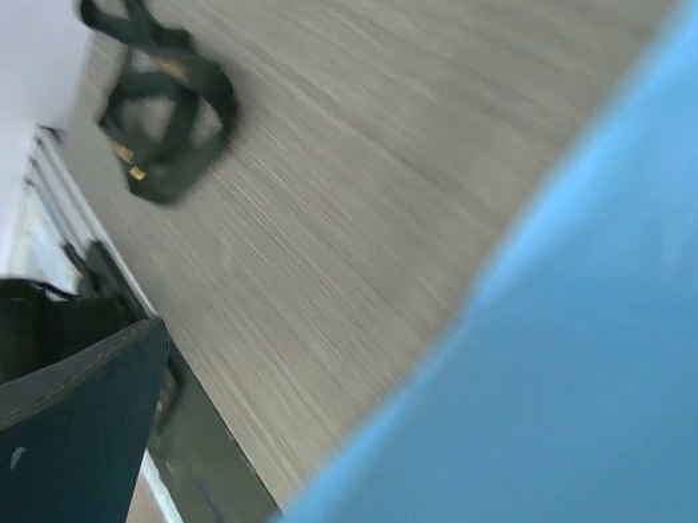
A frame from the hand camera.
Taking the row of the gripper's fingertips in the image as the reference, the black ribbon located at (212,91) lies above it.
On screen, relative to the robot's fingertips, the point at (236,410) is lower.
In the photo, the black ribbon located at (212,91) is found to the left of the gripper.
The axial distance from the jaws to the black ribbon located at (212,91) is 226 mm.
